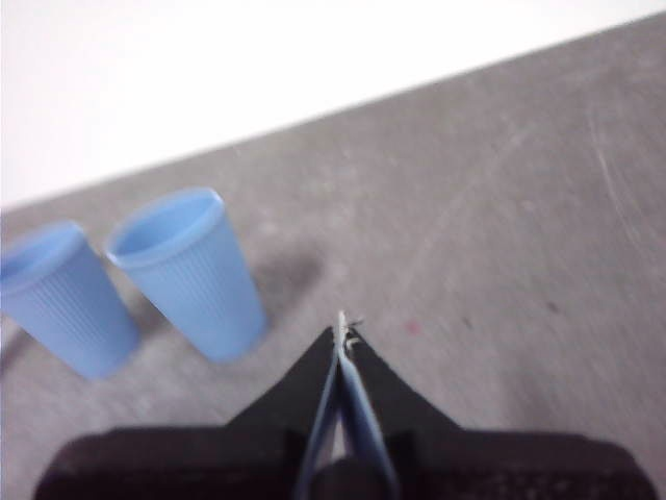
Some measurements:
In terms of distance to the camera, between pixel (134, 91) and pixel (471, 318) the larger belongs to pixel (134, 91).
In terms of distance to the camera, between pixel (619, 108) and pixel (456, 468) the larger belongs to pixel (619, 108).
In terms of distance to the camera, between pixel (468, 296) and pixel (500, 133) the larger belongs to pixel (500, 133).
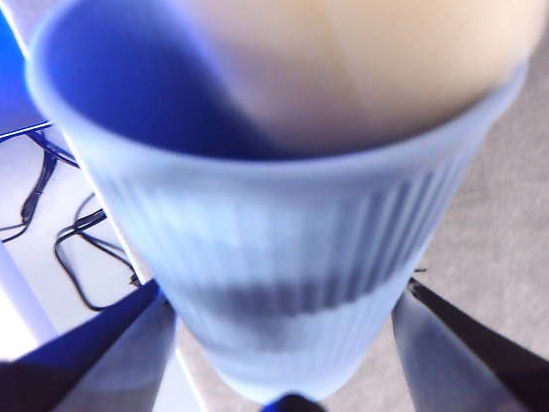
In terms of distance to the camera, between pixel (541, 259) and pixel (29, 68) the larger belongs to pixel (541, 259).
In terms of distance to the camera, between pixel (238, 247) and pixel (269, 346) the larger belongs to pixel (269, 346).
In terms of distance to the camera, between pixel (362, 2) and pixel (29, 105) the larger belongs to pixel (29, 105).
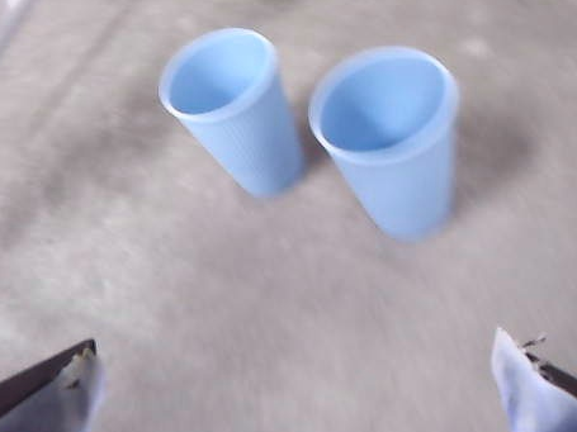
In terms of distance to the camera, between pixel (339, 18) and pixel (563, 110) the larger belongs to pixel (339, 18).
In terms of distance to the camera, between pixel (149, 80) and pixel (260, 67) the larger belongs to pixel (149, 80).
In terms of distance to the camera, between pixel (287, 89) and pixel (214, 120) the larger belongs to pixel (287, 89).
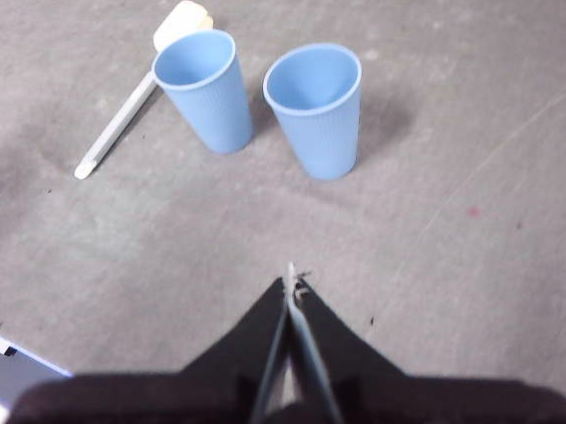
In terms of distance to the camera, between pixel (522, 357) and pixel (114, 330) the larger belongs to pixel (114, 330).
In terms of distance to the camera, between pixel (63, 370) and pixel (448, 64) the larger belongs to pixel (448, 64).
